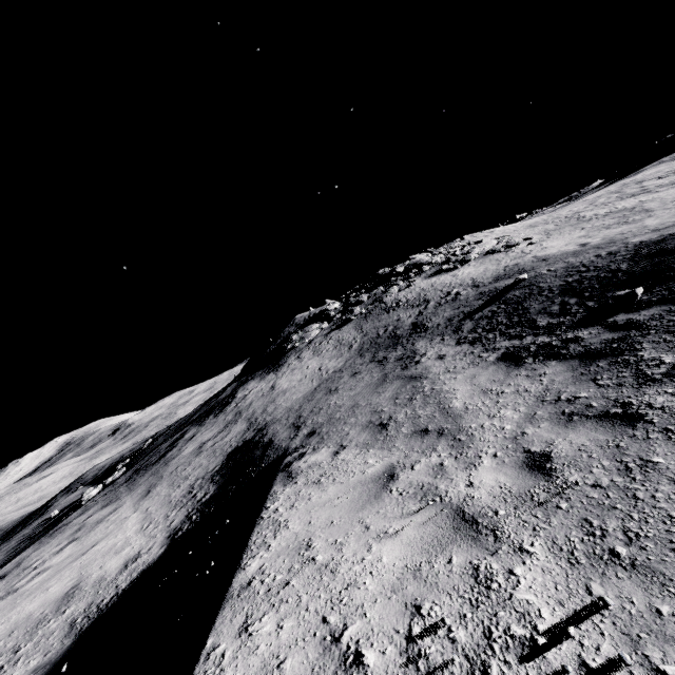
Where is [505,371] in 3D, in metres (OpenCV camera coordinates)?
(3.29, 0.67, 6.60)

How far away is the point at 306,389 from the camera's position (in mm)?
14469

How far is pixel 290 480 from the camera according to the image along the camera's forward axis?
20.5ft

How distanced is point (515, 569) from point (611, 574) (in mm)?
581

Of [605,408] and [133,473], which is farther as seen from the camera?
[133,473]

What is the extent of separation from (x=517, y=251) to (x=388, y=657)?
21.5 m

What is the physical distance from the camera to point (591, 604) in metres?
2.06

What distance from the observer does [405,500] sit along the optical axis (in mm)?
3951

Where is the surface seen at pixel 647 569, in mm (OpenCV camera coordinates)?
(1938, 1450, 2113)

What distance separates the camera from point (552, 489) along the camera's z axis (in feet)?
10.4

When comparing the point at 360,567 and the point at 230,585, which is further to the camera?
the point at 230,585

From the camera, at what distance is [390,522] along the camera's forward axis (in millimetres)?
3596

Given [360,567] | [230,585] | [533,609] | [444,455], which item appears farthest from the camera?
[444,455]

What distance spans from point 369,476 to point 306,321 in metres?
26.9

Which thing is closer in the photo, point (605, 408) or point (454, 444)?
point (605, 408)

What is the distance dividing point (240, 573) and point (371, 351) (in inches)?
460

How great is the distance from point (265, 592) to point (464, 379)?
17.7 ft

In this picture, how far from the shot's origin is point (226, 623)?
9.68 ft

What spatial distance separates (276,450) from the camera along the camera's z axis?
31.4 ft

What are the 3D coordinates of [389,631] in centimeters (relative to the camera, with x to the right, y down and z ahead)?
(36, 202, 232)

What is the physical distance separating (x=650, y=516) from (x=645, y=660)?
108 cm

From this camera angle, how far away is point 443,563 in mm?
2768

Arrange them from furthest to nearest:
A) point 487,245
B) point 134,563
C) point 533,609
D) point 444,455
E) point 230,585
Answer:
point 487,245 → point 134,563 → point 444,455 → point 230,585 → point 533,609
